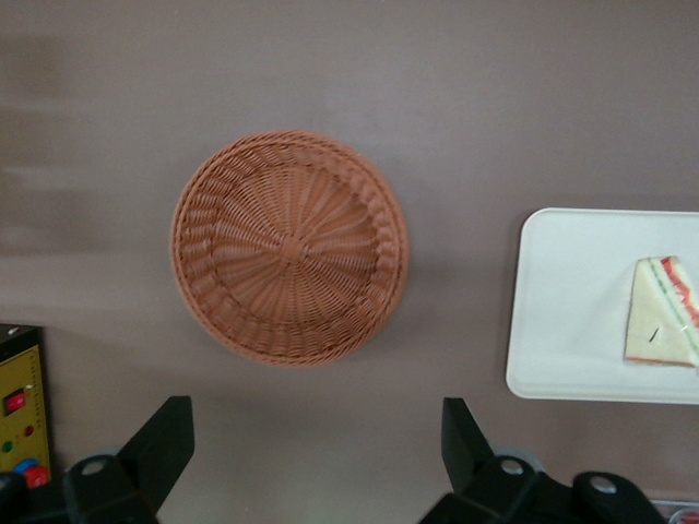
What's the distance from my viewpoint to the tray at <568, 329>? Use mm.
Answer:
577 mm
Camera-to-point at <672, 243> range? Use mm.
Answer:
550 mm
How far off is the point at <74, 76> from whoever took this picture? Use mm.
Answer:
536 mm
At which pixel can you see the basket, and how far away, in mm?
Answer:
<289, 246>, 556 mm
